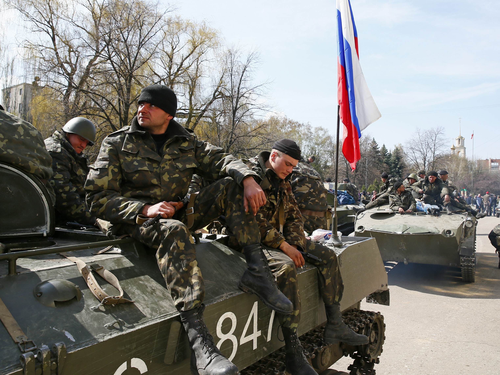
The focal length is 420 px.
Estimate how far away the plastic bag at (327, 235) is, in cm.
453.9
